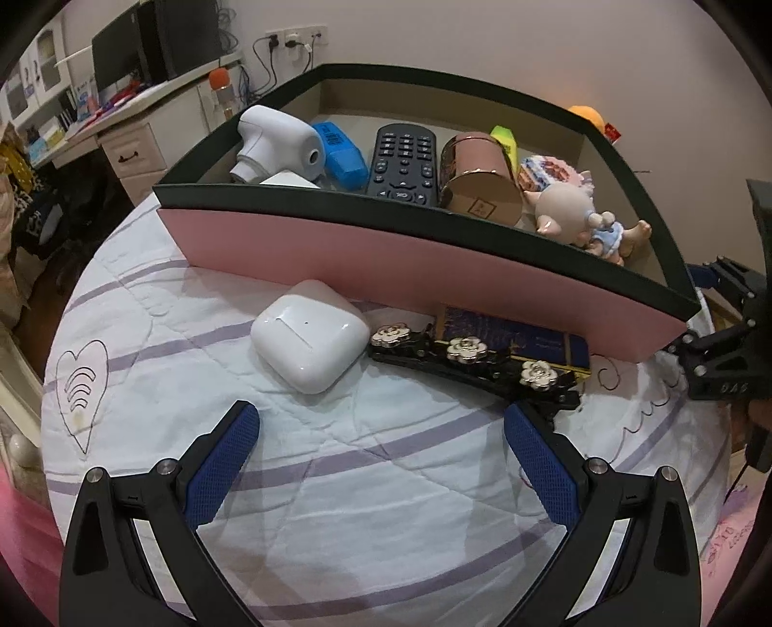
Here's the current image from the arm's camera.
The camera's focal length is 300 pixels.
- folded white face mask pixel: Not in the image.
- pixel of the earbud case: x=309, y=346
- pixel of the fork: Fork not visible.
